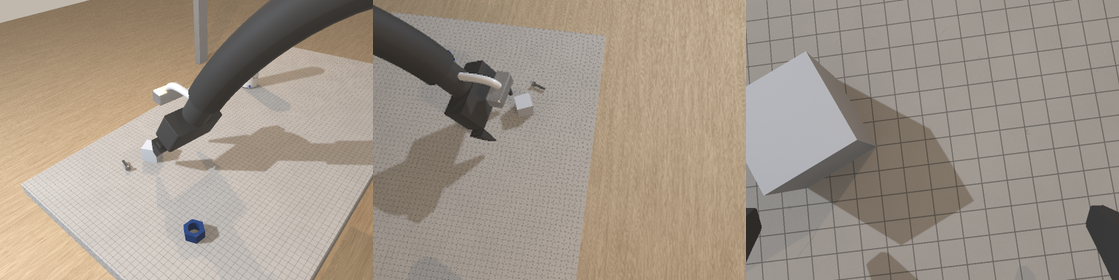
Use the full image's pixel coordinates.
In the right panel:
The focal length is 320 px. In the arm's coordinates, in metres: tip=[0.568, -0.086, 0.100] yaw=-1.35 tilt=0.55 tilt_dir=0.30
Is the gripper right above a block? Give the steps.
Block: pixel (795, 126)
Going straight down, the gripper lands at: (926, 205)
Gap right in the picture ≈ -0.040 m
Gap up in the picture ≈ 0.028 m
Picture right, in the arm's axes = (cos(yaw), sin(yaw)) = (cos(-1.35), sin(-1.35)) = (0.219, -0.976)
Picture up, in the arm's axes = (-sin(yaw), cos(yaw)) = (0.976, 0.219)
Move = gap right * picture right + gap up * picture up = -0.040 * (0.219, -0.976) + 0.028 * (0.976, 0.219) = (0.019, 0.045) m
New position = tip + move = (0.568, -0.086) + (0.019, 0.045) = (0.587, -0.041) m
Distance to move = sqrt(0.019^2 + 0.045^2) = 0.049 m
Lined up (within 0.02 m)? 0.049 >= 0.02, so no
